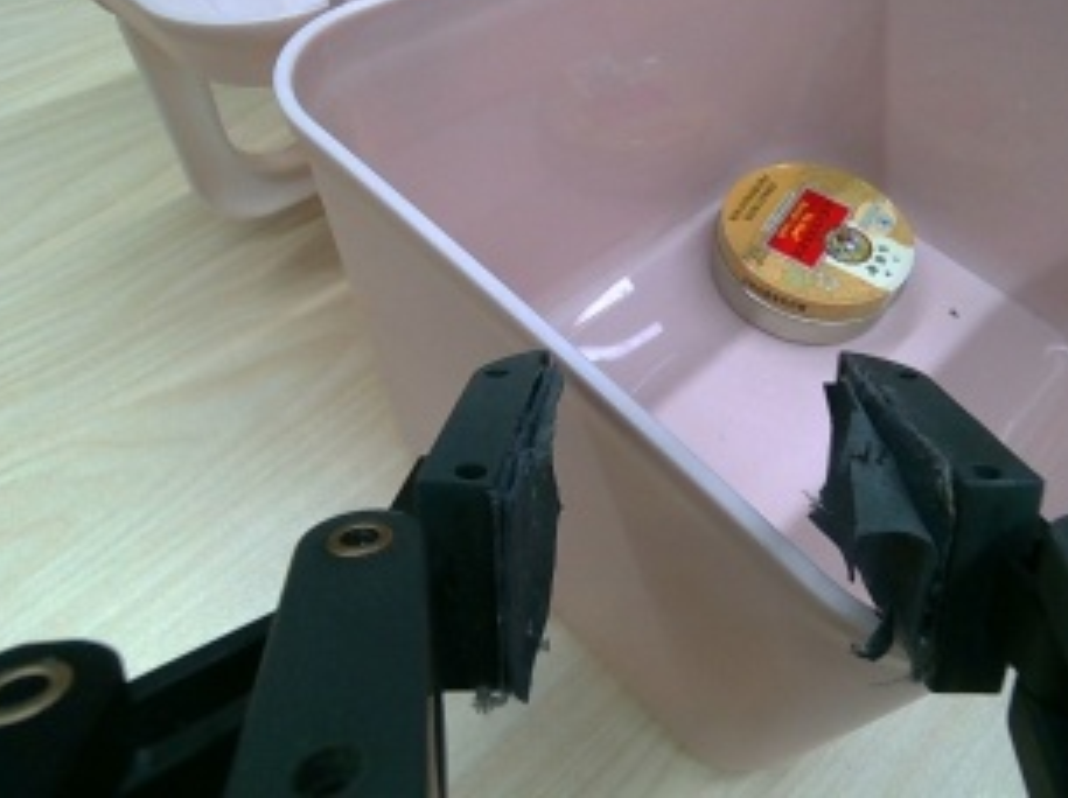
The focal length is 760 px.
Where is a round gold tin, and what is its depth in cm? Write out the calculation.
Position in the image: (814, 250)
Edge pixels: (716, 253), (912, 253)
Apparent size = 912 - 716 = 196 px
Physical size ≈ 6.9 cm
Depth = focal length · physical size / apparent size = 760 · 6.9 / 196 = 26.8 cm
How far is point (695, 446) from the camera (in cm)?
24.2
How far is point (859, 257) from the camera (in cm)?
26.3
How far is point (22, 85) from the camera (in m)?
0.314
